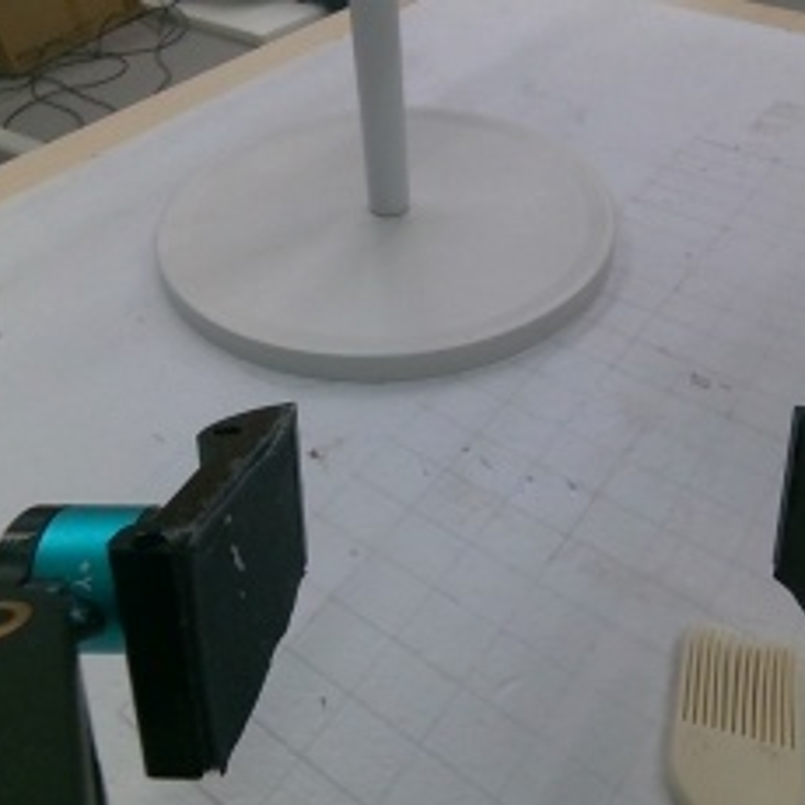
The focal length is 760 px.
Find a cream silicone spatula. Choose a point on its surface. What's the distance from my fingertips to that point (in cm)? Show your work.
Where the fingertips would meet: pixel (533, 468), depth ≈ 11.4 cm
Cream silicone spatula: pixel (733, 726), depth ≈ 19.3 cm
Ahead = object depth - fingertip depth = 19.3 - 11.4 = 7.9 cm
Right of the fingertips ≈ 5.8 cm
Down from the fingertips ≈ 7.1 cm
Total distance = sqrt(ahead^2 + right^2 + down^2) = sqrt(7.9^2 + 5.8^2 + 7.1^2) = 12.1 cm
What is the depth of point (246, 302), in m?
0.304
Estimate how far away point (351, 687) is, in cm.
20.6
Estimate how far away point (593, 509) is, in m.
0.248
